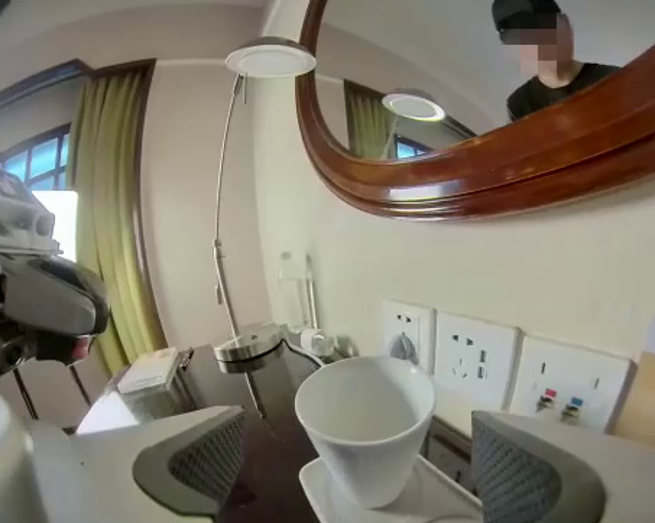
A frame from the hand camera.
Distance of the spot at pixel (237, 168) from the lens? Answer in cm. Answer in JSON.
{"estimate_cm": 114.1}
Estimate the true distance between the wall sockets located at (472, 356) and the spot at pixel (297, 286). Answer in cm. Answer in JSON.
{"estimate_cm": 47.1}
What's the straight distance from the spot at pixel (511, 246) over to the spot at pixel (245, 249)? Answer in cm. Answer in JSON.
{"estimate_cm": 117.3}
Let me check the distance from the spot at pixel (337, 398) to the spot at pixel (237, 168). Answer in cm. Answer in JSON.
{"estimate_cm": 127.1}
